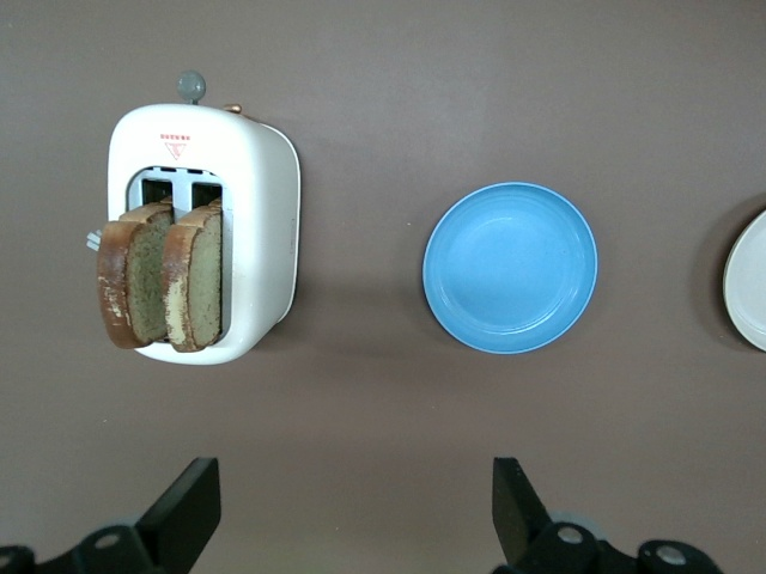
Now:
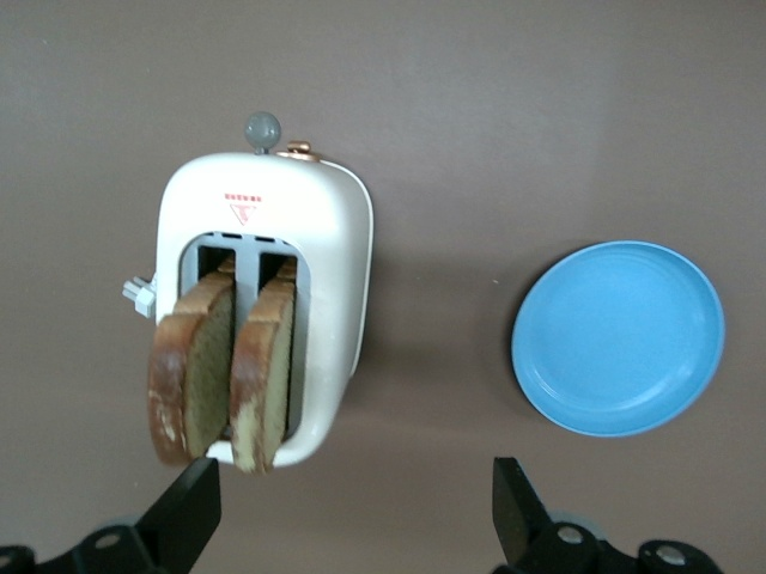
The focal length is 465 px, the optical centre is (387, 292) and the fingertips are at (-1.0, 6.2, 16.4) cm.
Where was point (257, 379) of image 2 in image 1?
[182, 264]
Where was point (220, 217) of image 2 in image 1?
[158, 153]
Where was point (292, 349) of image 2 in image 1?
[222, 263]
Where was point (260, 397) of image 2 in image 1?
[184, 278]
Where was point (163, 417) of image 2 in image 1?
[110, 298]
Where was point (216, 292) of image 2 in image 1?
[155, 211]
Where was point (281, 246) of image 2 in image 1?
[209, 177]
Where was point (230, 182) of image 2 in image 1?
[164, 125]
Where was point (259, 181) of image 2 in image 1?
[187, 124]
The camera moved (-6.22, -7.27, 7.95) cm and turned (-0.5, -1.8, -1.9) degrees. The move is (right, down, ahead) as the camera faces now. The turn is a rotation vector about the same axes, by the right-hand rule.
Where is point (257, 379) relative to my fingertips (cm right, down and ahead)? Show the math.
Same point in image 1: (182, 264)
Lens distortion: small
With the camera's turn undone = (182, 264) rotated by (0.5, 1.8, 1.9) degrees = (200, 254)
Disparity in y = 254 − 379 = -125 px
Pixels from centre = 254 − 292 = -38 px
Depth = (focal length × move down − pixels from centre × move ahead) ÷ disparity = (465 × (-7.27) − (-38) × 7.95) ÷ (-125) = (-3380.55 − (-302.1)) ÷ (-125) = -3078.45 ÷ (-125) = 24.6 cm
Right of the camera = (x − centre x) × depth ÷ focal length = (257 − 387) × 24.6 ÷ 465 = -6.9 cm
Down from the camera = (y − centre y) × depth ÷ focal length = (379 − 292) × 24.6 ÷ 465 = 4.6 cm
From the fingertips = (right, down, depth) − fingertips = (-6.9, 4.6, 24.6) − (-1.0, 6.2, 16.4) = (-5.9, -1.6, 8.2) cm
Is that point where the fingertips would close? no
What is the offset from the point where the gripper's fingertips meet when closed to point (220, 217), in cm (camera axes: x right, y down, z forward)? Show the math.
Same point in image 1: (158, 153)
Lens distortion: small
With the camera's turn undone = (158, 153) rotated by (0.5, 1.8, 1.9) degrees = (180, 143)
Disparity in y = 143 − 217 = -74 px
Pixels from centre = 143 − 292 = -149 px
Depth = (focal length × move down − pixels from centre × move ahead) ÷ disparity = (465 × (-7.27) − (-149) × 7.95) ÷ (-74) = (-3380.55 − (-1184.55)) ÷ (-74) = -2196 ÷ (-74) = 29.7 cm
Right of the camera = (x − centre x) × depth ÷ focal length = (220 − 387) × 29.7 ÷ 465 = -10.7 cm
Down from the camera = (y − centre y) × depth ÷ focal length = (217 − 292) × 29.7 ÷ 465 = -4.8 cm
From the fingertips = (right, down, depth) − fingertips = (-10.7, -4.8, 29.7) − (-1.0, 6.2, 16.4) = (-9.7, -11.0, 13.3) cm
Is that point where the fingertips would close? no
